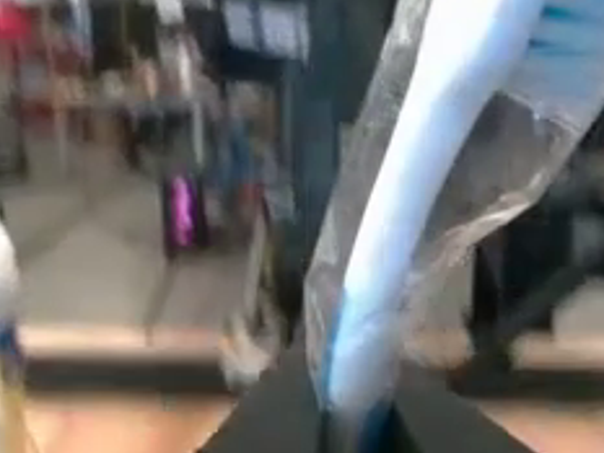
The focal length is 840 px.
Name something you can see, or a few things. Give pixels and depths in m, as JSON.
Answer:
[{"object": "wrapped toothbrush", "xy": [519, 81], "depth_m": 0.085}]

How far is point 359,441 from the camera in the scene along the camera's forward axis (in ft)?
0.309

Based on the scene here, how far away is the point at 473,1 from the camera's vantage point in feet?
0.265

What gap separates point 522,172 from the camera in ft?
0.298

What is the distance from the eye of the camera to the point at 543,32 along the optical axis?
0.271ft

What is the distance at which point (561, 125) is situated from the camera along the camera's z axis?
8.8 centimetres

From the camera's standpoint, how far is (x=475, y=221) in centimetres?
9.2

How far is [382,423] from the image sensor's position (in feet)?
0.299

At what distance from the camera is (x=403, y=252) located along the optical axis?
0.291 feet
